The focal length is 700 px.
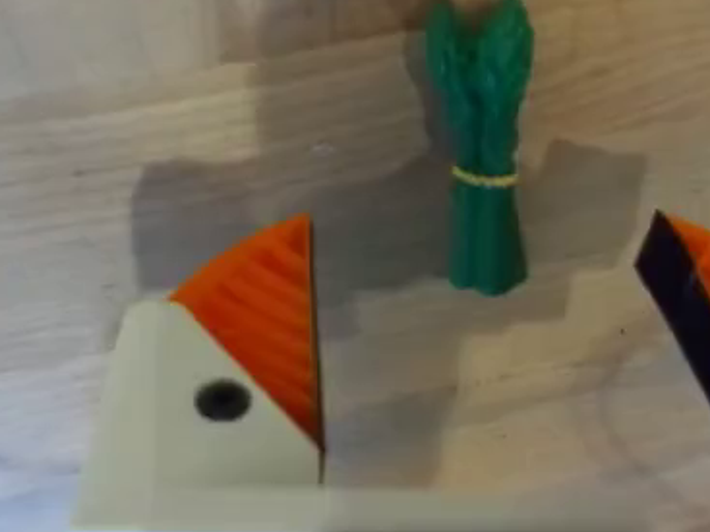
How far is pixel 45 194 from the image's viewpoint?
0.735 feet

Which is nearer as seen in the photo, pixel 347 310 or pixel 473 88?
pixel 473 88

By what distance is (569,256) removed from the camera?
0.275 m

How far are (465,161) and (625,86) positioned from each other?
0.068 metres

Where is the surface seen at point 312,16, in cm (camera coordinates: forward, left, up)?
(21.7, 1.3, 7.8)

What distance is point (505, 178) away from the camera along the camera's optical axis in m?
0.233

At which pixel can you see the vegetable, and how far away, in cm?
(476,142), 22.6 cm

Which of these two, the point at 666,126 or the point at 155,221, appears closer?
the point at 155,221

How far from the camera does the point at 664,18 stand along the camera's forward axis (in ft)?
0.798

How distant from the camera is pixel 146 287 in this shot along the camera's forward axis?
243 millimetres

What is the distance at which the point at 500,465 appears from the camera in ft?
1.026

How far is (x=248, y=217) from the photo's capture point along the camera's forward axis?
239 mm

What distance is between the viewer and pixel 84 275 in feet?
0.771

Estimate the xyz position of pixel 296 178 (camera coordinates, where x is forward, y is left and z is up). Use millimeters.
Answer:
(238, 20, 30)

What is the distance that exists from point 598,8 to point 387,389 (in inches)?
6.20

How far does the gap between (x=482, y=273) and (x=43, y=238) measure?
0.149 m

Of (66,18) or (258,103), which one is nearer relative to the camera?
(66,18)

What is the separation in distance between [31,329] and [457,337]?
0.517 ft
